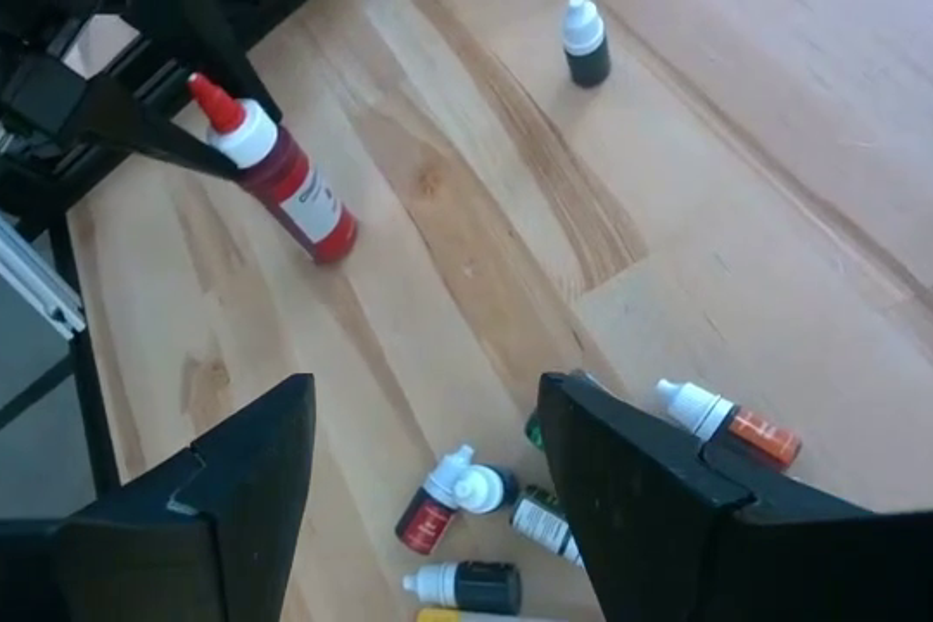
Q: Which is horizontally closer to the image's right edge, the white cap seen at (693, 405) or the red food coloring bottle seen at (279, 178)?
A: the white cap
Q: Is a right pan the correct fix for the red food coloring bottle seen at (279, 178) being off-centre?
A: no
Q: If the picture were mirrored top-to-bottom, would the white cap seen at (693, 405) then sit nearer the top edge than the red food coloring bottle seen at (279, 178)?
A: yes
